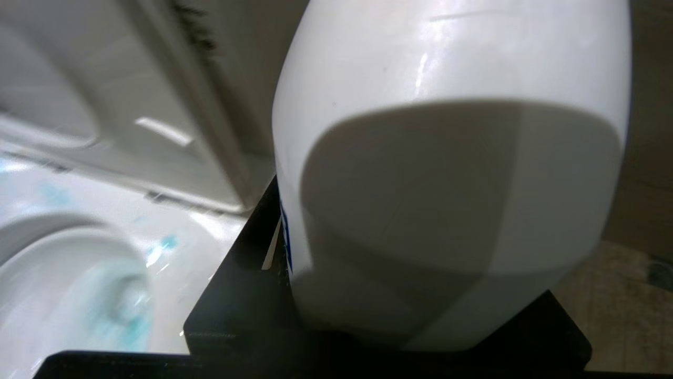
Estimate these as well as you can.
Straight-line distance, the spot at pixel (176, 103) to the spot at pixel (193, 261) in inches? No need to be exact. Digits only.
9

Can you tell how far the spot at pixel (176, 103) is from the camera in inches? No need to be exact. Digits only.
10

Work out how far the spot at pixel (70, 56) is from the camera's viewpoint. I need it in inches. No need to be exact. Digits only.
9

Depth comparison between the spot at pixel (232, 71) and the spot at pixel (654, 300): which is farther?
spot at pixel (654, 300)

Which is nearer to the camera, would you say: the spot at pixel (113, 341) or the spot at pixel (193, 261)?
spot at pixel (193, 261)

